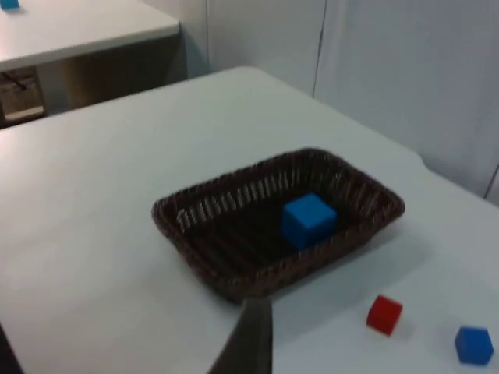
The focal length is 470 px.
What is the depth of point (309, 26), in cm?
94.4
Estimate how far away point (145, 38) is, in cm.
127.4
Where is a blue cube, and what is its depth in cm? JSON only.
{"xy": [309, 220], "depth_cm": 59.0}
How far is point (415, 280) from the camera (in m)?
0.61
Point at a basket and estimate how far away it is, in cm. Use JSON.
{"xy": [221, 222], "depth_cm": 66.0}
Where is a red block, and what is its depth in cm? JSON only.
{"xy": [385, 311], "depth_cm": 53.2}
